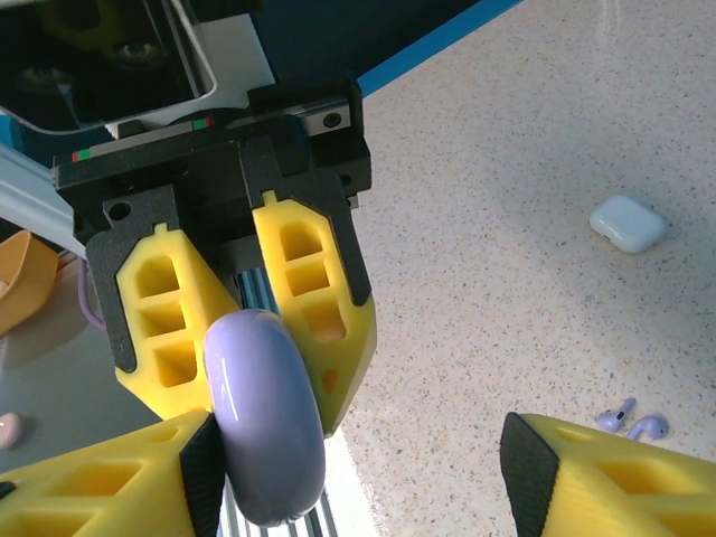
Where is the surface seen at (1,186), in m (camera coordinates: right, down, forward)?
(-0.300, -0.073, 0.363)

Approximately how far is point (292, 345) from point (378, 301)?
389 mm

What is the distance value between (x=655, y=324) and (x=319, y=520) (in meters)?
0.339

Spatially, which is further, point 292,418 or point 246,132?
point 246,132

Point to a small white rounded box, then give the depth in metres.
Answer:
[630, 222], 0.397 metres

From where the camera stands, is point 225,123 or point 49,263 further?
point 49,263

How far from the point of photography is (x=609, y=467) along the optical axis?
2.68 inches

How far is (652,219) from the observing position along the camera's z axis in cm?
39.1

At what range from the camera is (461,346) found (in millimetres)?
423

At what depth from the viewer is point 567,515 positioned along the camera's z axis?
65mm

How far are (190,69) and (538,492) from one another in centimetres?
10.7

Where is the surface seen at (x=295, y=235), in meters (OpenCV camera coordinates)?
(-0.018, -0.010, 0.121)

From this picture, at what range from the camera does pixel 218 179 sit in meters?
0.133

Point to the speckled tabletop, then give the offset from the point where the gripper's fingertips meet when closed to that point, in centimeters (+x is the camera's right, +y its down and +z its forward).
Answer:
(503, 280), offset (14.4, -2.7, 34.7)

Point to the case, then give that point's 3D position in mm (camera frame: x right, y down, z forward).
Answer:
(263, 425), at (-19, 30, 85)

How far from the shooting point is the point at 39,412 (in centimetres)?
61.7

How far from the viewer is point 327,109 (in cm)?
13.6

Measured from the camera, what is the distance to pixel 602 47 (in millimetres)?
542

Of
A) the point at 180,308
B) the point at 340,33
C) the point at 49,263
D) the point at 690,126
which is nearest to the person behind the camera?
the point at 180,308

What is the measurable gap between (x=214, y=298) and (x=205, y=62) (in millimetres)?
61
